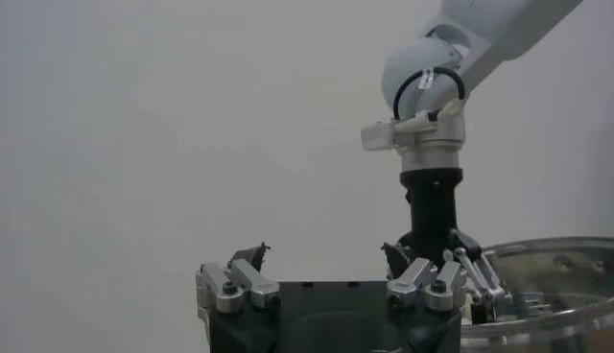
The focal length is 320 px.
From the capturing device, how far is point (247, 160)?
25.69 inches

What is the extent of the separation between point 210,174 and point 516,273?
55.4 cm

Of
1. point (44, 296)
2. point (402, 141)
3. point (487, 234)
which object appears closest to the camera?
point (402, 141)

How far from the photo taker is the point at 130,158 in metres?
0.626

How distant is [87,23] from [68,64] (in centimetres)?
9.2

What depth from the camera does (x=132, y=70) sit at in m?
0.634

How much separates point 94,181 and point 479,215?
81.3cm

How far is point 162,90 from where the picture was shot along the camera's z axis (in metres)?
0.639

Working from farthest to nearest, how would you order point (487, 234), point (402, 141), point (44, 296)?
1. point (487, 234)
2. point (44, 296)
3. point (402, 141)

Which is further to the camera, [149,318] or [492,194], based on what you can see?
[492,194]

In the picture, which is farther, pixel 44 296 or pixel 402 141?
pixel 44 296

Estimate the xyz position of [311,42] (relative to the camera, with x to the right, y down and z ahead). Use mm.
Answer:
(6, -293, 682)

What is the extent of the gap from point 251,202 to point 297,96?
0.244m

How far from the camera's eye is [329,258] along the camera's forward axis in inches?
25.84

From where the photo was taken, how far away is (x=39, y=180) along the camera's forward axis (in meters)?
0.604

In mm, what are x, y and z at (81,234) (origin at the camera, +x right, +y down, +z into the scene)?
(-442, 110, 607)

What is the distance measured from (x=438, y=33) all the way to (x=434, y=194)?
0.172 metres

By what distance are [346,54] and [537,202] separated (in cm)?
55.9

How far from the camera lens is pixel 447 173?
0.325 meters

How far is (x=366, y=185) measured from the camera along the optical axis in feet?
2.218

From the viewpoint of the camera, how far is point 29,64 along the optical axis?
0.610 m

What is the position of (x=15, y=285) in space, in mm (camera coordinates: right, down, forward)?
(-551, 202, 588)

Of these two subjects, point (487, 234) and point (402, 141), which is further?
point (487, 234)
